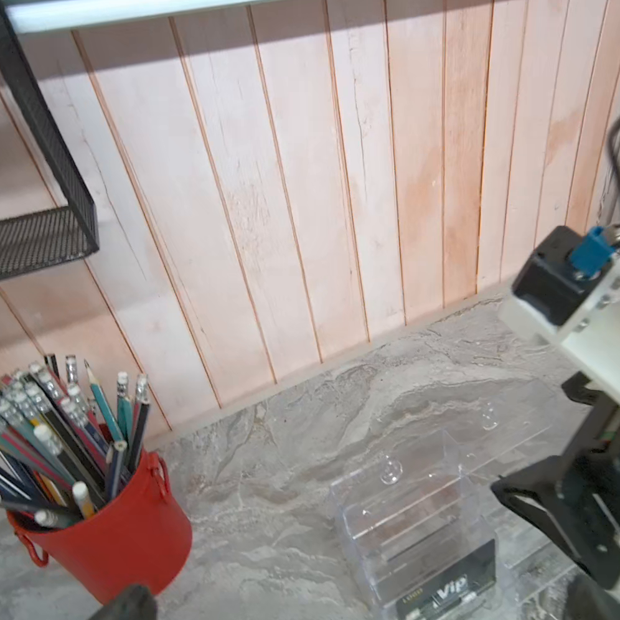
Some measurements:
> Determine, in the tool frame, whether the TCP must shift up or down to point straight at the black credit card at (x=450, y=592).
down
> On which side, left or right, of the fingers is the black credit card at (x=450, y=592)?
right
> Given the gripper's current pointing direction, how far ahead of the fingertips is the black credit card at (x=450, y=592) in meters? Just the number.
0.143
